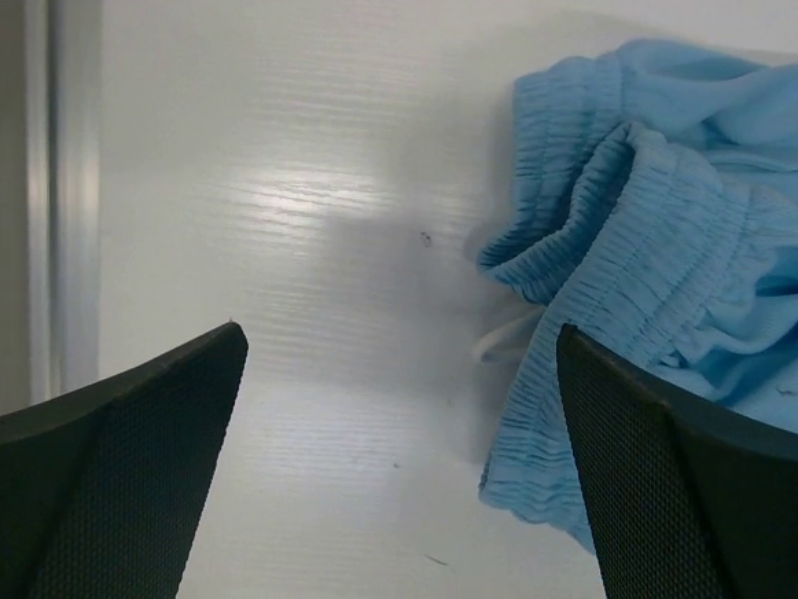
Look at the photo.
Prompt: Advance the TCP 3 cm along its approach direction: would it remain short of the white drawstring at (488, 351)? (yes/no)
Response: yes

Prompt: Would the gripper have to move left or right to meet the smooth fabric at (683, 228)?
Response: right

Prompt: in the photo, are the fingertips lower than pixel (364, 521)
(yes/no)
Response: no

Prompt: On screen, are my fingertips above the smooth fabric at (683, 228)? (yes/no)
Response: no

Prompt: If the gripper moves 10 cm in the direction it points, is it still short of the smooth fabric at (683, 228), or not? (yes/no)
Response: no

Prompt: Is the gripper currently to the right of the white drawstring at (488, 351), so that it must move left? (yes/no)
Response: no

